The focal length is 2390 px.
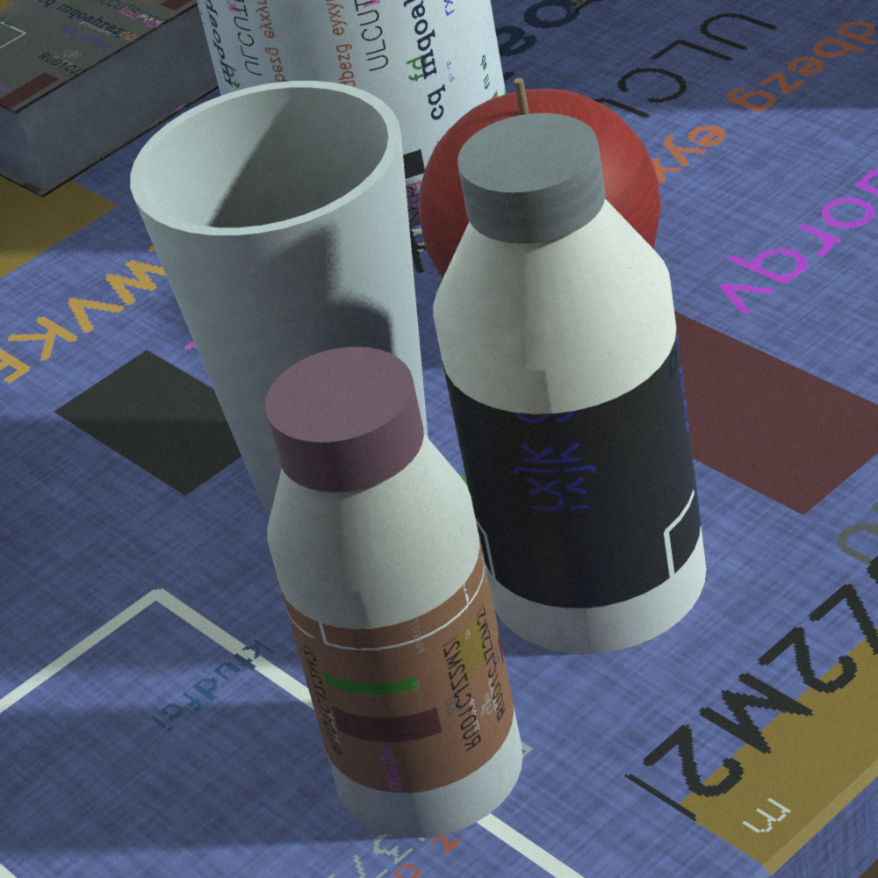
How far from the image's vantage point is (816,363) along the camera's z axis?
2.075 ft

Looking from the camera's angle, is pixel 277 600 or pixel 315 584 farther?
pixel 277 600

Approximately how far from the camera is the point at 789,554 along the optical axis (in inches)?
22.75

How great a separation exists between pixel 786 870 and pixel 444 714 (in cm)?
8.0

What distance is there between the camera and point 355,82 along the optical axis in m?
0.672

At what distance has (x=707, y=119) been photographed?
2.398 feet

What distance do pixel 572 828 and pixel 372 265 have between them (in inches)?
5.44

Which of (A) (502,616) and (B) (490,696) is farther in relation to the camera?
(A) (502,616)

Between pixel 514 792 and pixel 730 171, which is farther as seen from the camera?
pixel 730 171

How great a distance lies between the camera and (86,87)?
756 mm

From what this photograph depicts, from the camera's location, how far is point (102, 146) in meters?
0.770

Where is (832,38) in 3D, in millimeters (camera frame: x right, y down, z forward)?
(124, -127, 755)

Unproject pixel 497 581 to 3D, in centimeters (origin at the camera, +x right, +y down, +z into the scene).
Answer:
(1.4, 3.4, 56.6)

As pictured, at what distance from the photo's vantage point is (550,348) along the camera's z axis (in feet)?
1.667

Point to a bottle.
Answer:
(568, 396)

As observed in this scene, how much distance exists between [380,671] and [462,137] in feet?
0.636

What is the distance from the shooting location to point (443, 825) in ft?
1.724

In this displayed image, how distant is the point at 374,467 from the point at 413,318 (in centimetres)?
12.3
